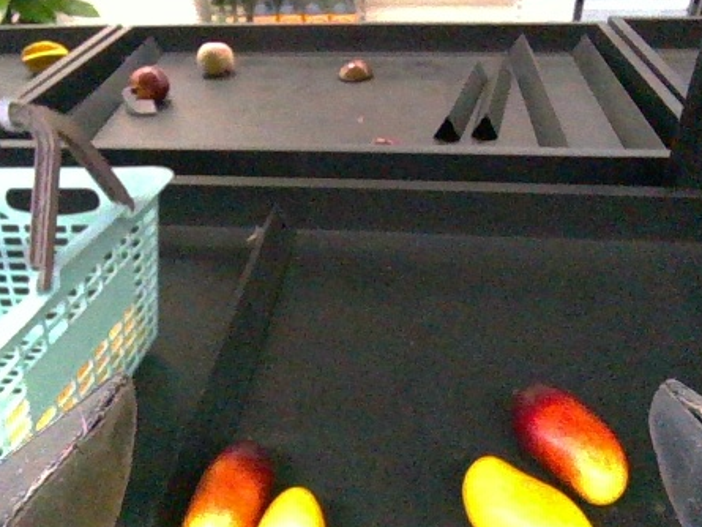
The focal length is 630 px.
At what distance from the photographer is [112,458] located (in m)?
0.090

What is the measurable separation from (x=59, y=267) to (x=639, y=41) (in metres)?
1.348

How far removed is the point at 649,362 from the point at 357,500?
352 mm

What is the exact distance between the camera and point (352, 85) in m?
1.415

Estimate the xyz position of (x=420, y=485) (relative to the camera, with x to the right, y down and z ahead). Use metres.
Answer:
(0.061, 0.195, 0.554)

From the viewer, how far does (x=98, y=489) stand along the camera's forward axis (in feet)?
0.279

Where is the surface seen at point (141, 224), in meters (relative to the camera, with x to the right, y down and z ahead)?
(-0.188, -0.035, 0.558)

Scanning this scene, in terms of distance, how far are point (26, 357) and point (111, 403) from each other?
0.394m

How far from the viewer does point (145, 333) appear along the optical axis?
0.633 m

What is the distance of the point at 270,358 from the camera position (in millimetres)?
688

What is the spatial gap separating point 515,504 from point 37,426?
0.354 metres

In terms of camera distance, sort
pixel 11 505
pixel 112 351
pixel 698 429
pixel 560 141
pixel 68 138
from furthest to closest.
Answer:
1. pixel 560 141
2. pixel 112 351
3. pixel 68 138
4. pixel 698 429
5. pixel 11 505

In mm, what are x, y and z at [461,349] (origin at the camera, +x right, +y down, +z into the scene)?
(122, 95, 697)

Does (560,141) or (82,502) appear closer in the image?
(82,502)

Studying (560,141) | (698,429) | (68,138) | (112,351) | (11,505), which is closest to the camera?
(11,505)

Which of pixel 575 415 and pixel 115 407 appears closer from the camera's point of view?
pixel 115 407

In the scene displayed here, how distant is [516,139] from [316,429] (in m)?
0.748

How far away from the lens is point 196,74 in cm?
151.2

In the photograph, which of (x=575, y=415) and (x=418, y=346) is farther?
(x=418, y=346)

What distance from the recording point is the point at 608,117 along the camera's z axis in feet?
3.951

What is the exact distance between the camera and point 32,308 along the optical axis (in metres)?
0.400

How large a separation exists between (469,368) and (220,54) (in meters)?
1.123

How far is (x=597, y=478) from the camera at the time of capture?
50.2 centimetres
